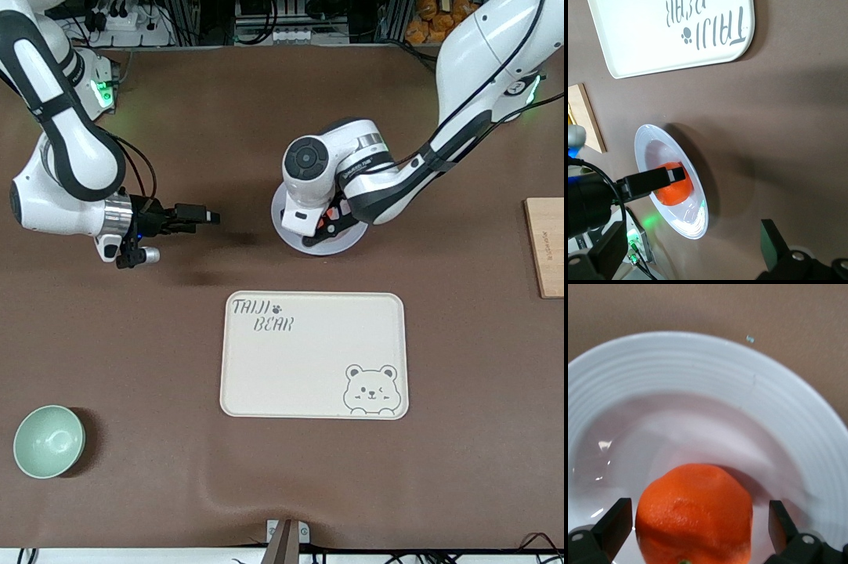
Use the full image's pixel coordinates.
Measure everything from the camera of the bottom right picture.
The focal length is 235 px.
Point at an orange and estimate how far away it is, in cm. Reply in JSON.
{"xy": [695, 513], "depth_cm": 11.5}
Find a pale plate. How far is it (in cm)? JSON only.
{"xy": [701, 356], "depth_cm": 11.3}
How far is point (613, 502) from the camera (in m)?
0.173
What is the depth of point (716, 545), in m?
0.113
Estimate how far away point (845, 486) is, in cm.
12.6
